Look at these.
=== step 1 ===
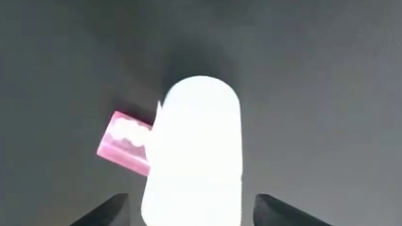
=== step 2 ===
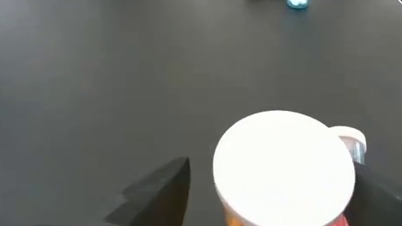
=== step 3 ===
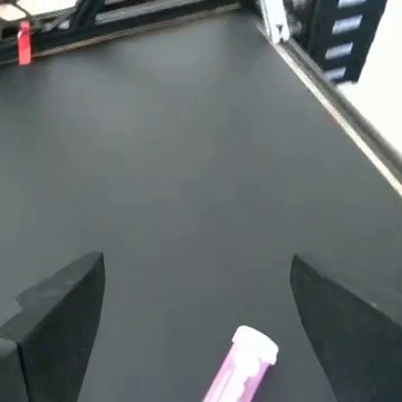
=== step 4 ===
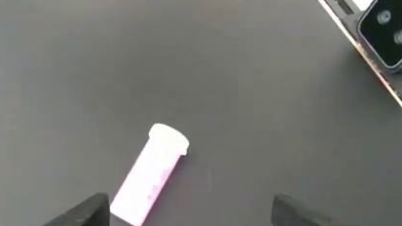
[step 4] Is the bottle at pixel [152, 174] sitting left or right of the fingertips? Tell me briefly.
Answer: Left!
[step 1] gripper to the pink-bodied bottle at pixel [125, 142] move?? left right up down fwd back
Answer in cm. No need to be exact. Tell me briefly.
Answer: Looks like 3 cm left, 1 cm up and 4 cm forward.
